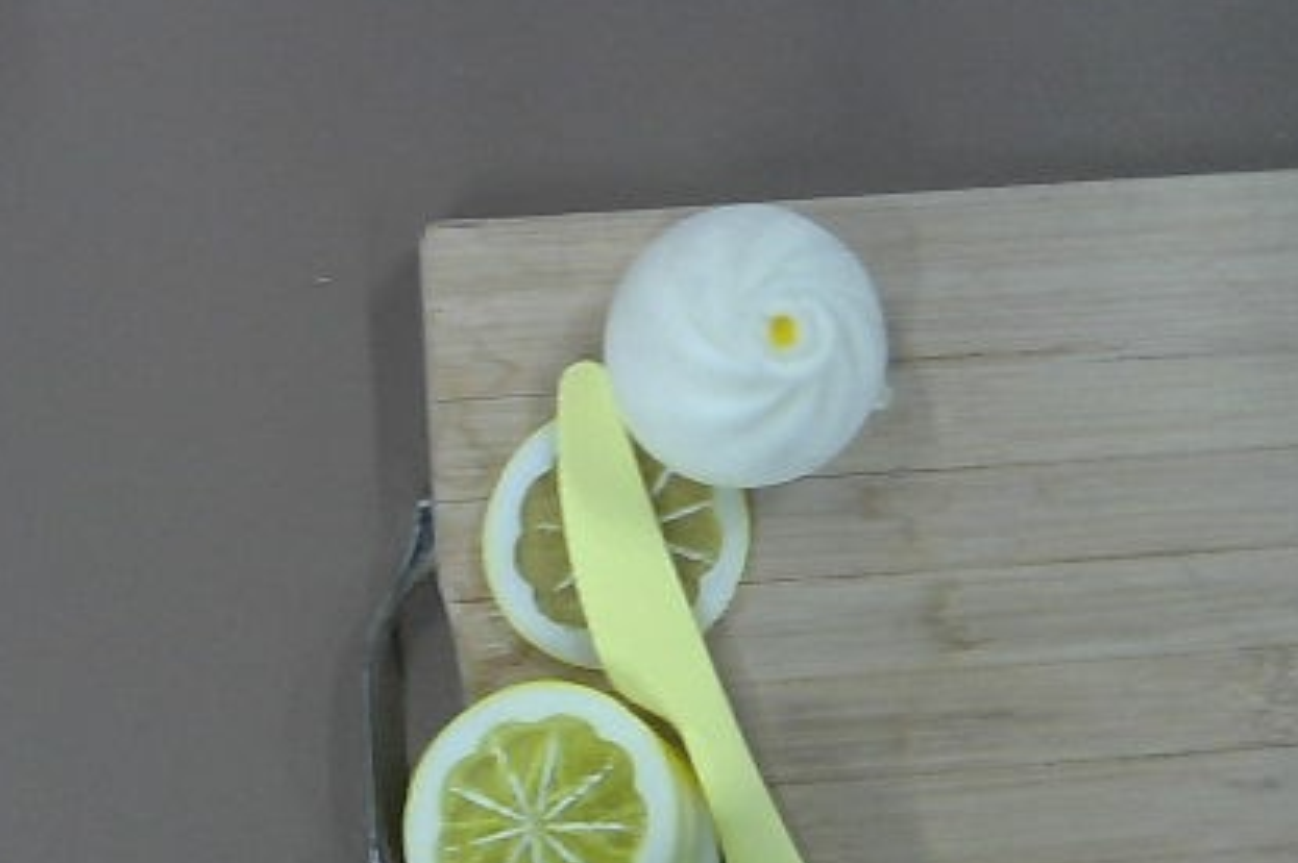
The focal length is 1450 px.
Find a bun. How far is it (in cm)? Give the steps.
Location: (745, 342)
Endpoints: (703, 210), (793, 480)
Apparent size = √((793 − 703)² + (480 − 210)²) = 285 px
Actual size ≈ 5.9 cm
Distance = focal length × actual size ÷ apparent size = 1450 × 5.9 ÷ 285 = 30.0 cm
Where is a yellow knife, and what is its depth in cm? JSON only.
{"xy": [667, 698], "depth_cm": 31.4}
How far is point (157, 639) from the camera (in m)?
0.334
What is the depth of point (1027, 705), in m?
0.329
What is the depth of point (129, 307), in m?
0.337
